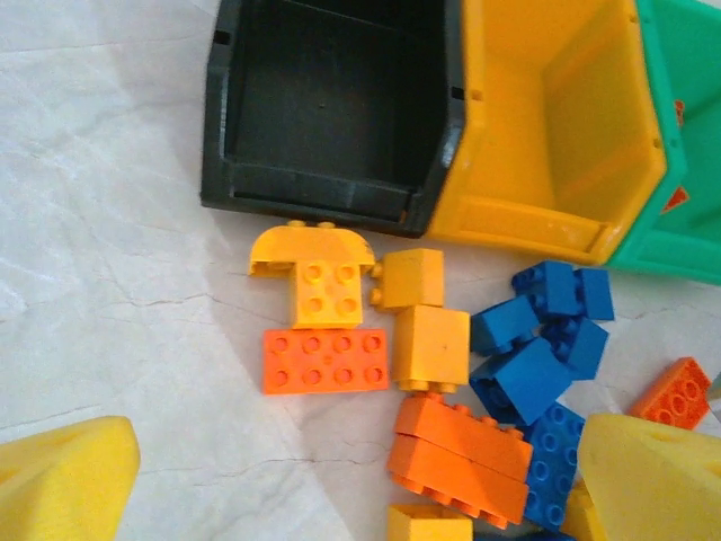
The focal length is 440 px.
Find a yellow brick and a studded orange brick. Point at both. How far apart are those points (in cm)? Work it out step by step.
Yellow brick: at (432, 337), depth ≈ 22.8 cm
Studded orange brick: at (448, 427), depth ≈ 21.8 cm
Offset in the image plane ≈ 4.4 cm
Depth offset = 22.8 - 21.8 = 1.0 cm
Straight-line distance = √(offset in the image plane² + depth offset²) = √(4.4² + 1.0²) = 4.5 cm
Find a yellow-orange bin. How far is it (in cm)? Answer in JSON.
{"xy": [559, 163], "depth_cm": 31.0}
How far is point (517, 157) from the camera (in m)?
0.314
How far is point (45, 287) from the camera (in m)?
0.215
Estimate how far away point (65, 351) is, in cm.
21.0
